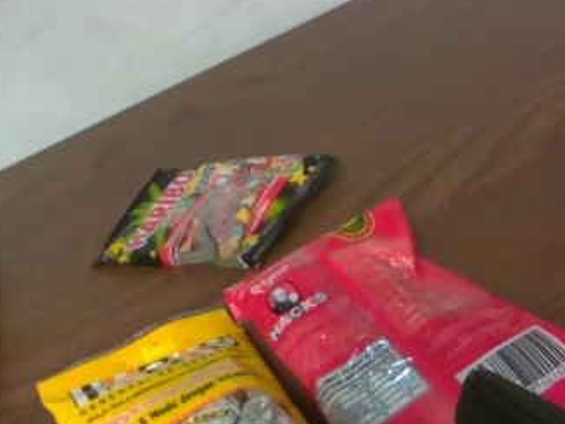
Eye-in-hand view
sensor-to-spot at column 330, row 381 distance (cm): 25.3
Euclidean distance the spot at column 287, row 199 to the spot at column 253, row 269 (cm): 5.5
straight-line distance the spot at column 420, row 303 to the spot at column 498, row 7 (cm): 37.6
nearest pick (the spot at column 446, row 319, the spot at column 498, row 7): spot at column 446, row 319
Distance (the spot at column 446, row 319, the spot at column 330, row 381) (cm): 5.6
